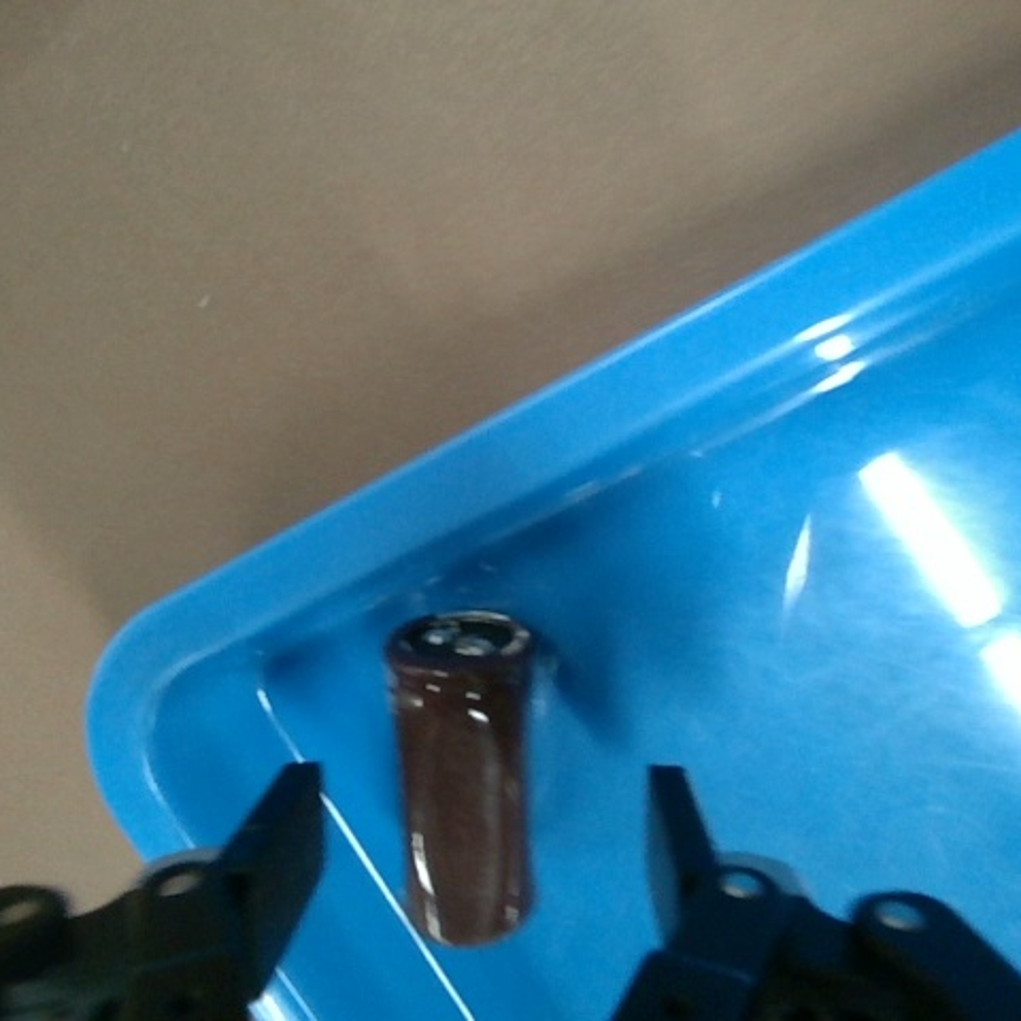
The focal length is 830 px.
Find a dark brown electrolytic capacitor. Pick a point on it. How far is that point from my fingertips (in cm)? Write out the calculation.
Where the fingertips would meet: pixel (482, 831), depth ≈ 16.4 cm
Dark brown electrolytic capacitor: pixel (458, 664), depth ≈ 15.0 cm
Forward = object depth − fingertip depth = 15.0 − 16.4 = -1.4 cm
Right of the fingertips ≈ -0.3 cm
Down from the fingertips ≈ -3.6 cm
Straight-line distance = √(forward² + right² + down²) = √((-1.4)² + (-0.3)² + (-3.6)²) = 3.9 cm
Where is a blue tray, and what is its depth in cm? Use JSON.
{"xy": [851, 547], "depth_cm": 15.6}
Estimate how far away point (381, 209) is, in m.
0.156
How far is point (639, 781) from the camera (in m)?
0.176
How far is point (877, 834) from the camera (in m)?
0.172
